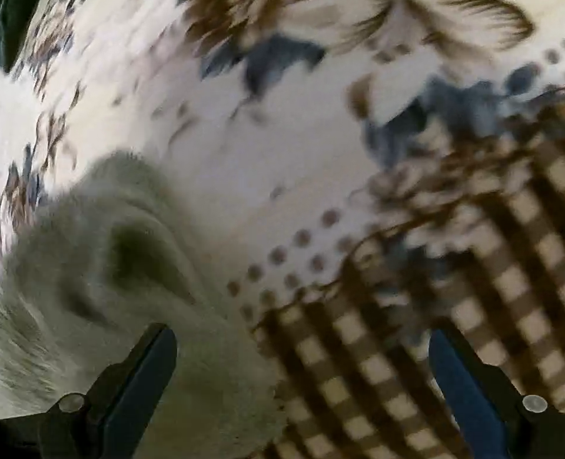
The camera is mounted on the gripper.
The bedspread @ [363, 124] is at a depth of 0.236 meters.
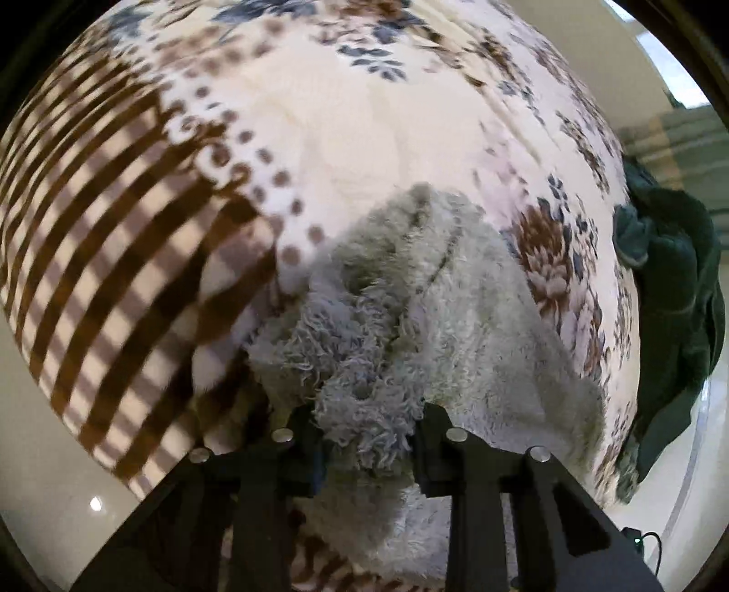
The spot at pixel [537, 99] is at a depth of 0.325 meters.
